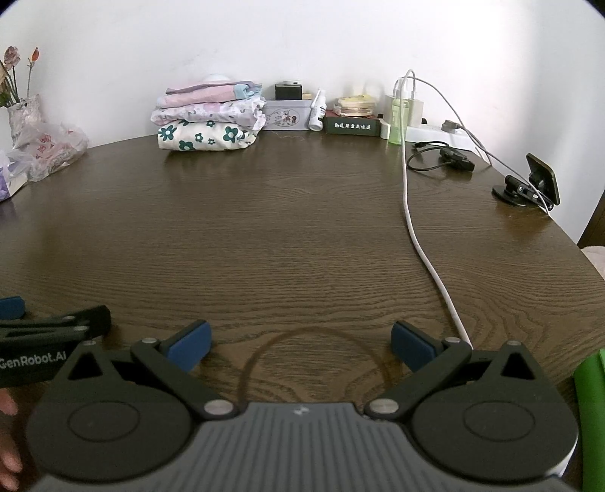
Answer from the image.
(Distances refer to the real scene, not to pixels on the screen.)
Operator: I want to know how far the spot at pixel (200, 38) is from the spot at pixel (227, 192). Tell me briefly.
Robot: roughly 485 mm
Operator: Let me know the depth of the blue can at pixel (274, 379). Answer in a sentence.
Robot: I can't tell, because I don't see any blue can.
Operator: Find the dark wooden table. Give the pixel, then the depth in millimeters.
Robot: (287, 226), 257 mm
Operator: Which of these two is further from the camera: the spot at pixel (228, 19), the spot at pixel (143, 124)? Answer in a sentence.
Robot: It would be the spot at pixel (143, 124).
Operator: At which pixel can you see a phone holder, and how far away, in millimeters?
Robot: (529, 186), 317 mm
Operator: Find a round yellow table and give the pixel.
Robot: No round yellow table in view, so I can't say.
